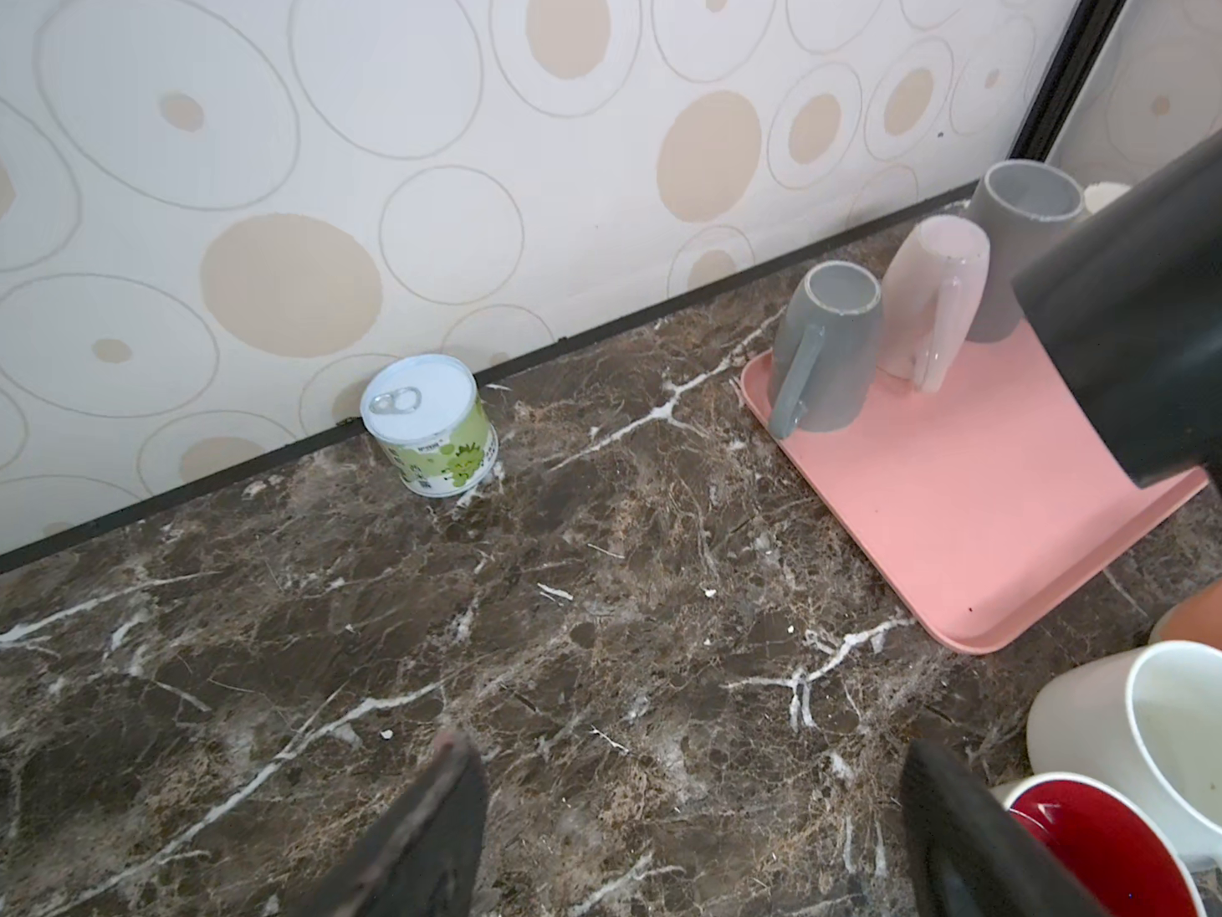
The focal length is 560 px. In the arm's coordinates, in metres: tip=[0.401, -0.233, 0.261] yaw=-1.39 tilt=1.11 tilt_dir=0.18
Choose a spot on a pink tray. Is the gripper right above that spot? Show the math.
Pink tray: pixel (968, 511)
Going straight down, the gripper lands at: (689, 868)
Offset right in the picture ≈ 0.205 m
Offset up in the picture ≈ 0.198 m
Picture right, in the arm's axes = (cos(yaw), sin(yaw)) = (cos(-1.39), sin(-1.39)) = (0.180, -0.984)
Picture up, in the arm's axes = (-sin(yaw), cos(yaw)) = (0.984, 0.180)
Move = offset right * picture right + offset up * picture up = 0.205 * (0.180, -0.984) + 0.198 * (0.984, 0.180) = (0.232, -0.166) m
Target = tip + move = (0.401, -0.233) + (0.232, -0.166) = (0.633, -0.399) m
Distance to move = sqrt(0.232^2 + (-0.166)^2) = 0.285 m
Lined up (within 0.02 m)? 0.285 >= 0.02, so no
